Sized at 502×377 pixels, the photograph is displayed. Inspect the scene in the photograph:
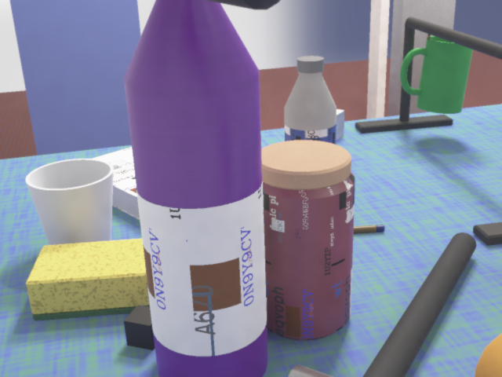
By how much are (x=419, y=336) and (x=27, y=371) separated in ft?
1.02

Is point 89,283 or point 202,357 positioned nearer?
point 202,357

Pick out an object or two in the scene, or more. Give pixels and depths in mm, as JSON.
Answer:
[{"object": "jar", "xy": [307, 237], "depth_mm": 476}, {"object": "mug", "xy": [439, 75], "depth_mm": 915}]

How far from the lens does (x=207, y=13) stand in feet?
1.23

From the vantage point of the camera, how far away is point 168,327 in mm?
443

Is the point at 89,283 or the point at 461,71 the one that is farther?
the point at 461,71

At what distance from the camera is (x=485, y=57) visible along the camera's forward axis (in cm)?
543.0

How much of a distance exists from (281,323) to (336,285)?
5.5 cm

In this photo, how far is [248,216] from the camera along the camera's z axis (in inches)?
16.42

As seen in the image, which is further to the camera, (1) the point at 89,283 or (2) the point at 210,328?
(1) the point at 89,283

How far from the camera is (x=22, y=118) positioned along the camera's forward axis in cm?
417.2

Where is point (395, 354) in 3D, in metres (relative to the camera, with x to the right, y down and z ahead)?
(0.107, 0.122, 0.460)

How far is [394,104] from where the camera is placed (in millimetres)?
2068

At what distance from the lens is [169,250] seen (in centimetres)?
41.4

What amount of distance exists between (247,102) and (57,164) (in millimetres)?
359

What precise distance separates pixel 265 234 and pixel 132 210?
0.31 metres

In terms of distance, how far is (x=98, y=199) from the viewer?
24.90 inches

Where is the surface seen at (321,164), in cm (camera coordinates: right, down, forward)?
(5.4, -1.8, 47.3)
